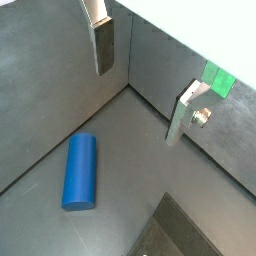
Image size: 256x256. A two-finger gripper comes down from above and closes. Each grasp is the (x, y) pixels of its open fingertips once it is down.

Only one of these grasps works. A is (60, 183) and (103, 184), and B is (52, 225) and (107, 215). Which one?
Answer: A

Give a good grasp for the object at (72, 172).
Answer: [[62, 174], [101, 172]]

